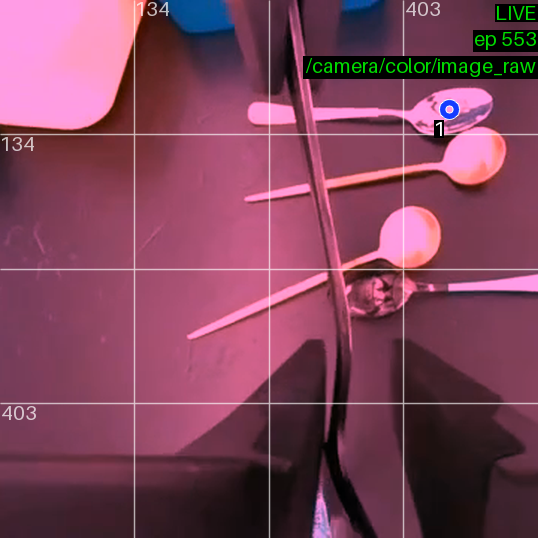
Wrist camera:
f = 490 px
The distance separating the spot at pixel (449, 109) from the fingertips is 27 cm.
